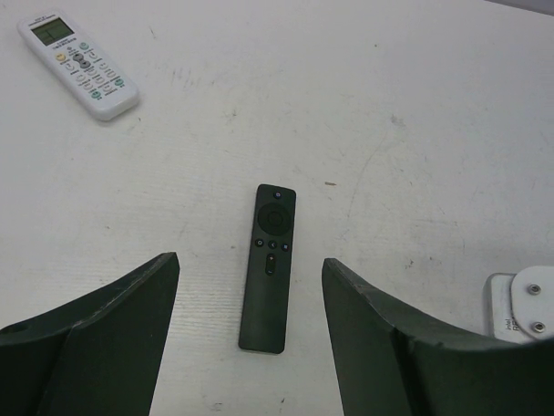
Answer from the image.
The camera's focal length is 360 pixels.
How far apart sideways are the gripper tips and the white remote control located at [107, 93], and in what direction? Reply in plain English.
From here, 0.140 m to the left.
How far forward along the approach axis does the white remote control sit relative to the gripper's fingertips? Reply in plain English.
Around 0.218 m to go.
